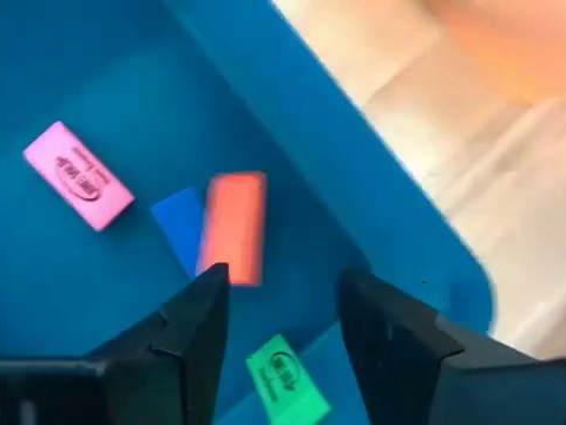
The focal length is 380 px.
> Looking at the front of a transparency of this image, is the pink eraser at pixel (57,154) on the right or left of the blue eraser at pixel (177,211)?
left
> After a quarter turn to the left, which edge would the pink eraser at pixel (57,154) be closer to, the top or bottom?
bottom
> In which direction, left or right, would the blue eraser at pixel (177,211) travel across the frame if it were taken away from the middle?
left
